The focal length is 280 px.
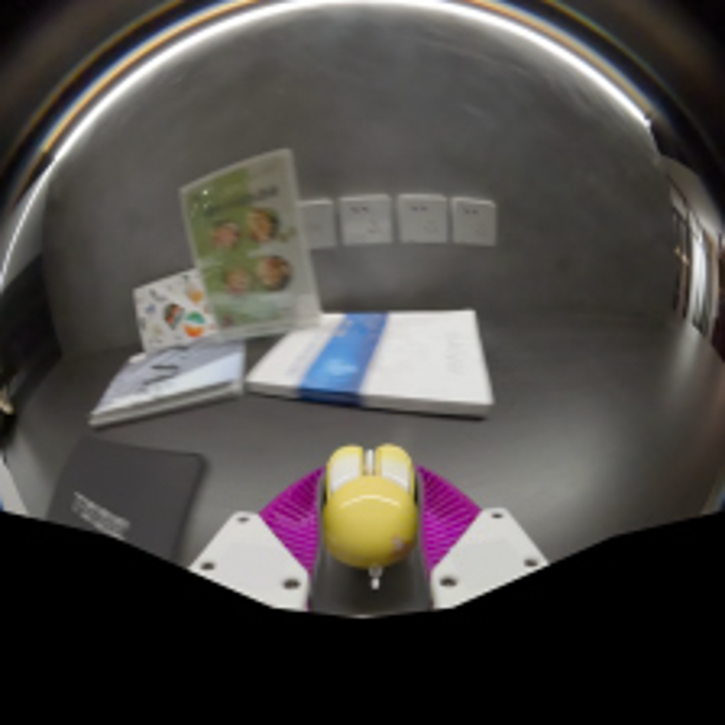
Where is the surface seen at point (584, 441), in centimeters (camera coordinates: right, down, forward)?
(25.1, 9.1, 23.6)

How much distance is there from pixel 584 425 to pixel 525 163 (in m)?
0.497

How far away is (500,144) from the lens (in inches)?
14.60

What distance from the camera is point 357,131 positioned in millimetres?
378

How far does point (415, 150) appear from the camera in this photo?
397mm

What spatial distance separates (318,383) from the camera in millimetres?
334

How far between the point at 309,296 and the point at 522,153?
1.707ft

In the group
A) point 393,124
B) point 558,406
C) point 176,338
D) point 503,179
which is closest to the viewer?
point 558,406

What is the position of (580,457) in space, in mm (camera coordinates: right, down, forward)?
(232, 103, 219)

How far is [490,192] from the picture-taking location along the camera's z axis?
42.8 centimetres

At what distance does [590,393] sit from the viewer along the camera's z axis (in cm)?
30.2

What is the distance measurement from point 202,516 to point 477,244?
0.592m

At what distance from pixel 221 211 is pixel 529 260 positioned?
593mm

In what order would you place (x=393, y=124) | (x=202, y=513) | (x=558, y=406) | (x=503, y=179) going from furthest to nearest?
(x=503, y=179) > (x=393, y=124) > (x=558, y=406) > (x=202, y=513)

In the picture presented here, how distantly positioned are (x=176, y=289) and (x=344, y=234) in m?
0.369

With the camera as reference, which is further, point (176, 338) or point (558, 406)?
point (176, 338)

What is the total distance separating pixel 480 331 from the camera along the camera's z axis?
0.479m

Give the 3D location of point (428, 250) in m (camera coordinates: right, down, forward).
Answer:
(0.123, -0.207, 0.493)

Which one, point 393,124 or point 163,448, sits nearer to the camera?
point 163,448

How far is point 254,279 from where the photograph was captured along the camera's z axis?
0.443m

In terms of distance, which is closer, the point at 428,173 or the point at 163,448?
the point at 163,448

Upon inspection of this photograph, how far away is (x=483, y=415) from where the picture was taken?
11.70 inches

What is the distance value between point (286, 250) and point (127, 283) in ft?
1.542
